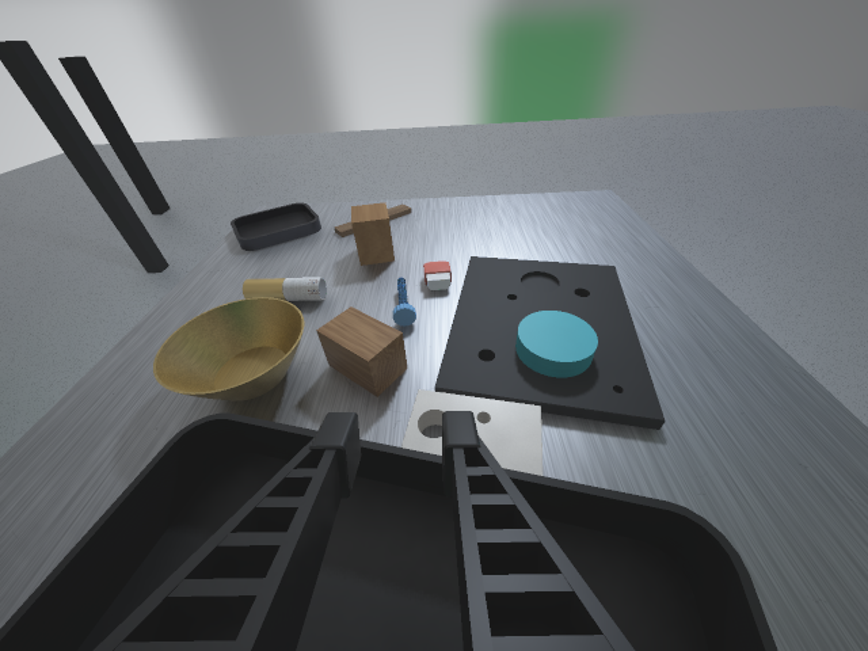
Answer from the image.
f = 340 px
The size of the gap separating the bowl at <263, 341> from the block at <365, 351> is 0.9 centimetres.
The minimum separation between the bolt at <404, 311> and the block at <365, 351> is 2.8 centimetres.
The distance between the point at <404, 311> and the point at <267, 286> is 13.1 centimetres.
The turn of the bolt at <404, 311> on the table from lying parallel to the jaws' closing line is 83 deg.
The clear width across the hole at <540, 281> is 3.4 centimetres.
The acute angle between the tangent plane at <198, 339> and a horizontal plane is 59 deg.
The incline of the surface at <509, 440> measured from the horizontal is 0 deg.
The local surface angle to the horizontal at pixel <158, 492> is 90 deg.
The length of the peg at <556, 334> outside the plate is 1.5 centimetres.
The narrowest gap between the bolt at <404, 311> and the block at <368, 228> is 5.4 centimetres.
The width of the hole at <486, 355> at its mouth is 1.2 centimetres.
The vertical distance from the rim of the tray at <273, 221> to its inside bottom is 1.0 centimetres.
